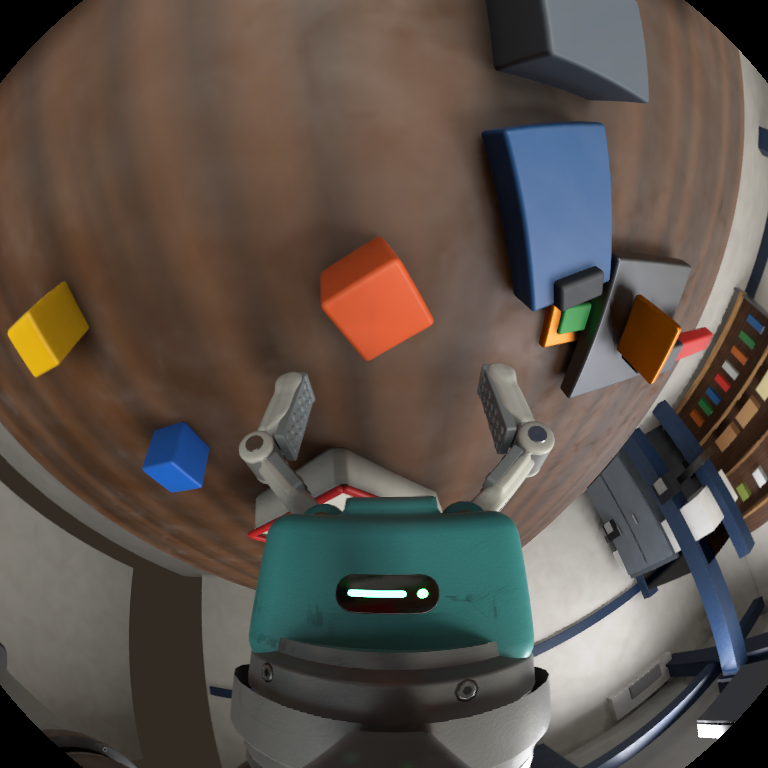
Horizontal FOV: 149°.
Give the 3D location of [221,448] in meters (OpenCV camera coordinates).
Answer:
(-0.102, 0.041, 0.162)

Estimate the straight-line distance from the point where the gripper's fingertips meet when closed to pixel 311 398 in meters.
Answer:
0.035

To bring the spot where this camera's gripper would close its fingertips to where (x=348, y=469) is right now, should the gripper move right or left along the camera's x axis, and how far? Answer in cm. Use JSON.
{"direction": "left", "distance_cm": 2.5}

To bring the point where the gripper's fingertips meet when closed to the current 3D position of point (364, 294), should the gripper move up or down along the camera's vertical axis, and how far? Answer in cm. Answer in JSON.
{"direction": "up", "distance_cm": 2.5}

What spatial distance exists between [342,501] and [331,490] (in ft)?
0.288

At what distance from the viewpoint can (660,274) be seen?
0.110 metres

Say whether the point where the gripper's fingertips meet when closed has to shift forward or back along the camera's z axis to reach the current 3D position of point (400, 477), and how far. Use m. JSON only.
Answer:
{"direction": "forward", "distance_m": 0.092}

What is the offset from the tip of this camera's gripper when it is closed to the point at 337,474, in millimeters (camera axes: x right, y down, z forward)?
(-31, 53, 42)

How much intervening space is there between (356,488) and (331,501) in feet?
0.277

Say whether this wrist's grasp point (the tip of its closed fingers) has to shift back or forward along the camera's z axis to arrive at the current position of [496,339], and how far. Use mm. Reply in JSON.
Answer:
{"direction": "forward", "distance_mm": 26}

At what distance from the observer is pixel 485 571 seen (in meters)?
0.046

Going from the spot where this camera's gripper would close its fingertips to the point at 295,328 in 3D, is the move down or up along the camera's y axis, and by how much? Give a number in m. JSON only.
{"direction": "up", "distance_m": 0.022}

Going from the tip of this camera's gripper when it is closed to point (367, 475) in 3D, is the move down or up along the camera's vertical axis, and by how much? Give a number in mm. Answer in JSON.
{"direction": "down", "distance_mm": 59}

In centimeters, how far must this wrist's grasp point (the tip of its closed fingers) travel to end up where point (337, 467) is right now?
7.4

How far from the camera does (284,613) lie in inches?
1.63

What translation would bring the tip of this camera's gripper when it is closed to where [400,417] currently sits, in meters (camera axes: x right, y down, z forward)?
(0.005, 0.021, 0.053)

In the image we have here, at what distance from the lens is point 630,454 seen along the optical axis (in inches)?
103.91

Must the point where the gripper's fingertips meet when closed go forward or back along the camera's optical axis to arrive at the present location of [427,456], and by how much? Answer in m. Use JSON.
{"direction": "forward", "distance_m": 0.090}

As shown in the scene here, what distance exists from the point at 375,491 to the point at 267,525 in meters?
0.078

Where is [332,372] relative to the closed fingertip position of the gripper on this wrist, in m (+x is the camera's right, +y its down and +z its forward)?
(-0.029, -0.004, 0.020)
